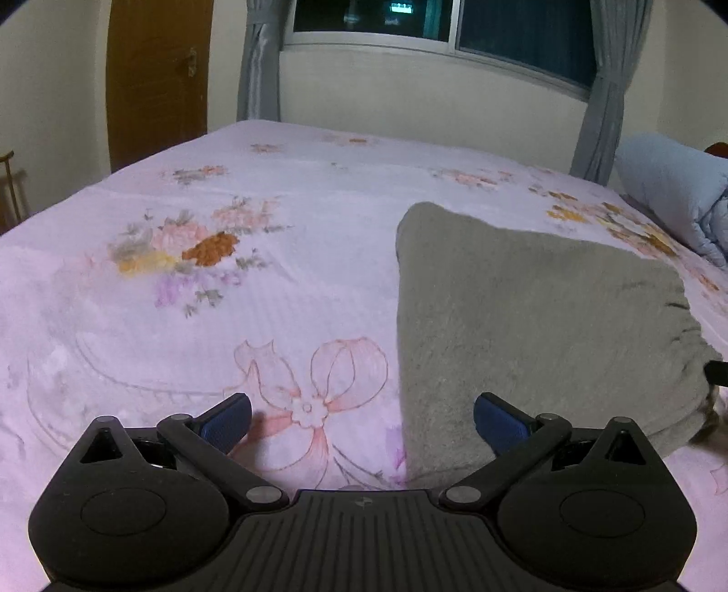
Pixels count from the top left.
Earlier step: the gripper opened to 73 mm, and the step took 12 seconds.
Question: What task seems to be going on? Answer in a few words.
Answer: Folding a grey cloth

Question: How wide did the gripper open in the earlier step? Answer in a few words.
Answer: 73 mm

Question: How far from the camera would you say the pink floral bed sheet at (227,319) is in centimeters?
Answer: approx. 23.5 centimetres

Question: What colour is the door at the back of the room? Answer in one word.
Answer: Brown

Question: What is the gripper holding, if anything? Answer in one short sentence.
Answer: The gripper's jaws are open and it doesn't appear to be holding anything.

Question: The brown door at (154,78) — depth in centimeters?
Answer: approx. 132.6 centimetres

